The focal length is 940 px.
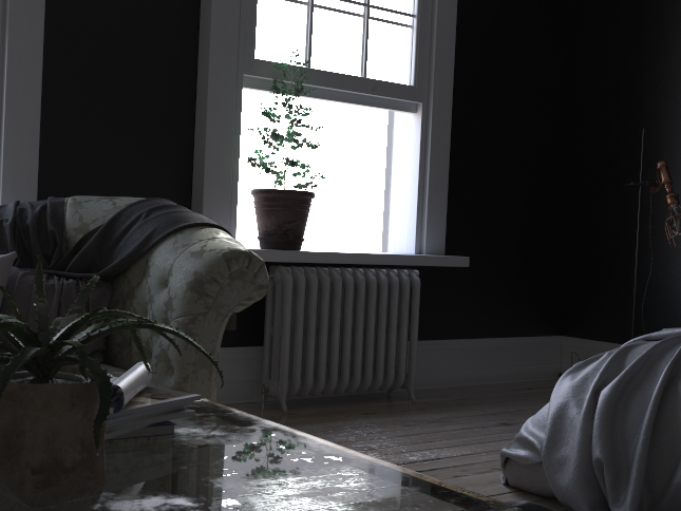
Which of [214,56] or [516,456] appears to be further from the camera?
[214,56]

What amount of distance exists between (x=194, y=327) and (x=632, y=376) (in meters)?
1.63

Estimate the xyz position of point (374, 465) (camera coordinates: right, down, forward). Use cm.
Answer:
(6, 41, 182)

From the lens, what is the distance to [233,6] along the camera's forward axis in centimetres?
521

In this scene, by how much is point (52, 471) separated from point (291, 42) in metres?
4.40

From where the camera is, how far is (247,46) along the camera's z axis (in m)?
5.31

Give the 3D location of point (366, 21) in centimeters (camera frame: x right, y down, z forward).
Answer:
(16, -146, 585)

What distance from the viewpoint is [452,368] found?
21.4 feet

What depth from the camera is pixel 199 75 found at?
206 inches

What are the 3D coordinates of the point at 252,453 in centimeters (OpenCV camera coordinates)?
(-17, 39, 186)

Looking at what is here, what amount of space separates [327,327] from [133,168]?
1.42m

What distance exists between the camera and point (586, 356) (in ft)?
23.0

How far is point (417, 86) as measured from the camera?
610cm

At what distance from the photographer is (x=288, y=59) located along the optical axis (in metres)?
5.52

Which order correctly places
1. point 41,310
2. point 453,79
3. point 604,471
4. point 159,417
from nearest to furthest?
1. point 41,310
2. point 159,417
3. point 604,471
4. point 453,79

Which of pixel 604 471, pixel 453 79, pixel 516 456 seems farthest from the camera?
pixel 453 79

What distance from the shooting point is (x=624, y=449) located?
3333 millimetres

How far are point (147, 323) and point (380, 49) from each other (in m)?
4.63

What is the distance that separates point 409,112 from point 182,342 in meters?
3.16

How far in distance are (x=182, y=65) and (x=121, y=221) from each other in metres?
1.55

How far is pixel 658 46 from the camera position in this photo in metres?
6.63

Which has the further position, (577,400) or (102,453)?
(577,400)

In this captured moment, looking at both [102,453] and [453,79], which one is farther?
[453,79]
